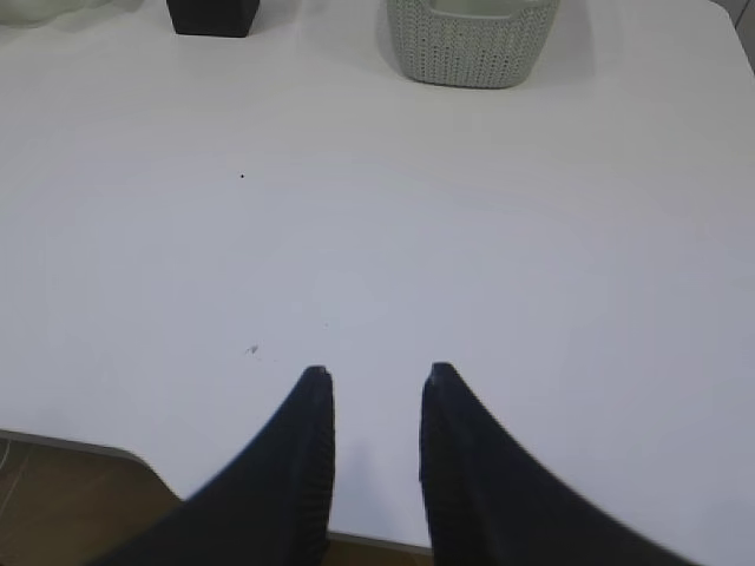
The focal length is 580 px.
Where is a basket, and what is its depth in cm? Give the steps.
Position in the image: (473, 43)
Endpoints: (393, 44), (544, 44)
Size in the image = 544 - 393 = 151 px
Actual size ≈ 13.1 cm
Distance from the camera = focal length * actual size / size in the image = 580 * 13.1 / 151 = 50.3 cm
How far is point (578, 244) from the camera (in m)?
0.42
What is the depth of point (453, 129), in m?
0.50
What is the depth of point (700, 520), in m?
0.31
